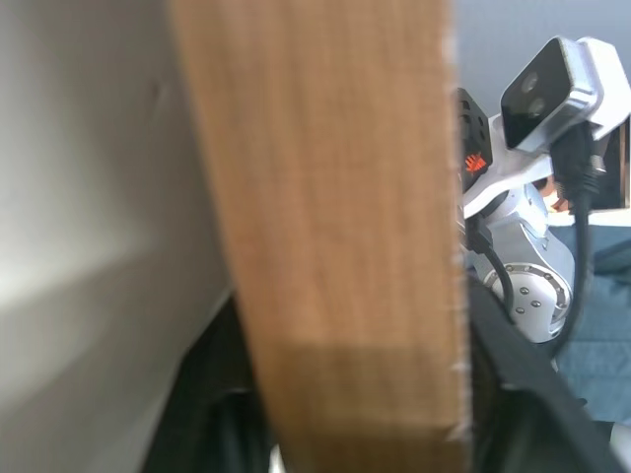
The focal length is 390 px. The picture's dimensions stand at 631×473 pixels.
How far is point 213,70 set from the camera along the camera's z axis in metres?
0.05

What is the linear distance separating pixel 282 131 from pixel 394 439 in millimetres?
50

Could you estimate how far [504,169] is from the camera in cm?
19.7

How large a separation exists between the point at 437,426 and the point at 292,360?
24mm

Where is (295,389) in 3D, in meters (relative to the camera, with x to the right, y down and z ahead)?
(-0.003, 0.024, 0.060)

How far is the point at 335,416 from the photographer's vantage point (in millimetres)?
61

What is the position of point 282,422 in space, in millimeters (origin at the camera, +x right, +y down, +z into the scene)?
(-5, 30, 63)

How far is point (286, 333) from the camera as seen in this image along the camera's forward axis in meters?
0.06

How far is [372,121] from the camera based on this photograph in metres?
0.05

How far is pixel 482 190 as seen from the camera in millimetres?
202

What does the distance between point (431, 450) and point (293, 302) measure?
3.2 centimetres

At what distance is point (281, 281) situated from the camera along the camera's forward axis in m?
0.06

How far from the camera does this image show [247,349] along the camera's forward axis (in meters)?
0.07

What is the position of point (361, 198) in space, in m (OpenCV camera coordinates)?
(0.006, -0.005, 0.055)

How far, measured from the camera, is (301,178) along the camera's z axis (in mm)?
55

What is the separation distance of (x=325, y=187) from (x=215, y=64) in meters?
0.02

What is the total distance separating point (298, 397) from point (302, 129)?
4.1 centimetres
